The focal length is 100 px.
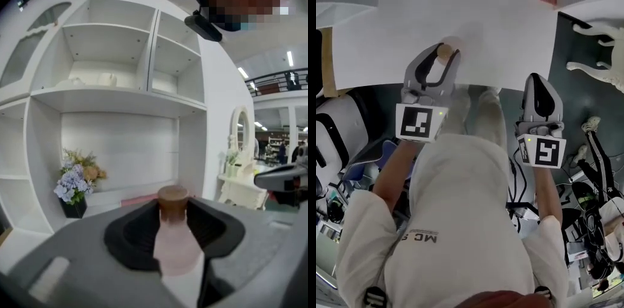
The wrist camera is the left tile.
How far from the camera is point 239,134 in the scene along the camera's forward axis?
3.324ft

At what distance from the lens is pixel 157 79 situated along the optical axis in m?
0.509

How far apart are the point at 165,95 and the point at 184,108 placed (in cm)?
13.5

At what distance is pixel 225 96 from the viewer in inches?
30.67

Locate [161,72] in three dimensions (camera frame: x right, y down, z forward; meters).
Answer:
(0.034, -0.529, 0.509)

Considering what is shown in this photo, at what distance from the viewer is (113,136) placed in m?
0.495

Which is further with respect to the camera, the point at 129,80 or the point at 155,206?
the point at 129,80

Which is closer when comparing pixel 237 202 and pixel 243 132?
pixel 237 202

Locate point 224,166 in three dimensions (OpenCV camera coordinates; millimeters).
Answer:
(774, 140, 886)

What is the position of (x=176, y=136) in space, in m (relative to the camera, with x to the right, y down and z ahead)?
(0.153, -0.121, 0.627)

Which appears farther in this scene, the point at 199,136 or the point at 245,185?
the point at 245,185

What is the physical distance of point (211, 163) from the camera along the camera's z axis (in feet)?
2.571

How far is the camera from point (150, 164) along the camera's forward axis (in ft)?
1.930

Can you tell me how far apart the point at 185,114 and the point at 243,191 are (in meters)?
0.834

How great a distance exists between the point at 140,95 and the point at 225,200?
1138 millimetres

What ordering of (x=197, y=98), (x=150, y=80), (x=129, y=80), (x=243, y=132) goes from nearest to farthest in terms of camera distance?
(x=150, y=80), (x=197, y=98), (x=129, y=80), (x=243, y=132)

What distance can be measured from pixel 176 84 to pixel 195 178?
2.060 ft

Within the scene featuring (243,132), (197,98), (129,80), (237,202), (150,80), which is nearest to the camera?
(150,80)

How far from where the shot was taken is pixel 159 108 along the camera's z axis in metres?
0.416

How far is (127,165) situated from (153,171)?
6.46 inches

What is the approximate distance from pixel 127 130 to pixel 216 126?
2.512ft

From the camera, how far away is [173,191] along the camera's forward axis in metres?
0.103

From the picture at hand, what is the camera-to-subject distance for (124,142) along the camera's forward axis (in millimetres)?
518
